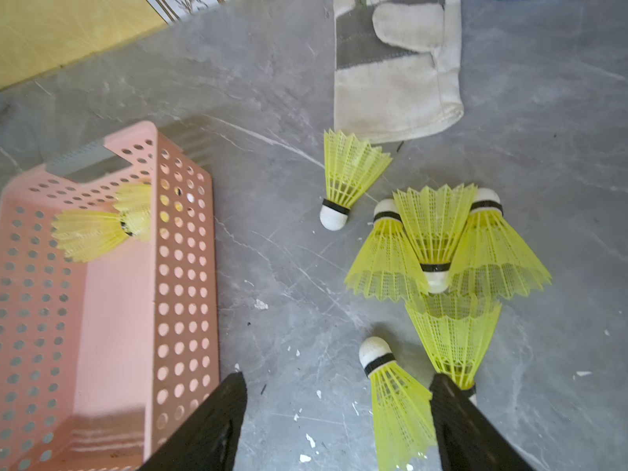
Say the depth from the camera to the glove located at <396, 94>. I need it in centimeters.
It's 27.1 cm away.
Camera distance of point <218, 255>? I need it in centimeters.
30.1 cm.
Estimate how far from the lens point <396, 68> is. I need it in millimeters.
That's 279 mm.
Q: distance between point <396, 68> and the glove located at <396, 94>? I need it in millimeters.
Close to 31 mm.
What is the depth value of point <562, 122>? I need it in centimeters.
Depth: 21.8 cm.
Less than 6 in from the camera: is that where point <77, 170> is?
no
